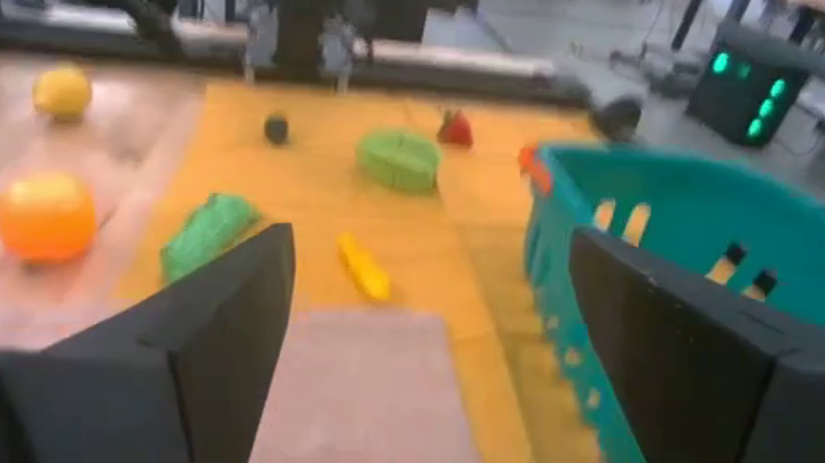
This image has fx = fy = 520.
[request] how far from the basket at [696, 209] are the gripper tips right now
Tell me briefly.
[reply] Distance from the fingertips to the basket at [696, 209]: 32.0 cm.
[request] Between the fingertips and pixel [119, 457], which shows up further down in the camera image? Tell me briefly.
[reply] Pixel [119, 457] is further down in the camera image.
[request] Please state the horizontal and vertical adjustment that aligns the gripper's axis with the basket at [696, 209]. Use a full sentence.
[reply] The sideways and vertical offset from the gripper's axis to the basket at [696, 209] is 20.5 cm right and 9.1 cm down.
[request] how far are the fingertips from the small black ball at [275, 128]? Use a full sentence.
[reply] Distance from the claw tips to the small black ball at [275, 128] is estimated at 37.8 cm.
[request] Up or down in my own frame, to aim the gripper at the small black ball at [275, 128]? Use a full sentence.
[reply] In the gripper frame, pointing straight at the small black ball at [275, 128] requires the gripper to move down.
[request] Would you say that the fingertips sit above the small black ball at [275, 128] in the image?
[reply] No.
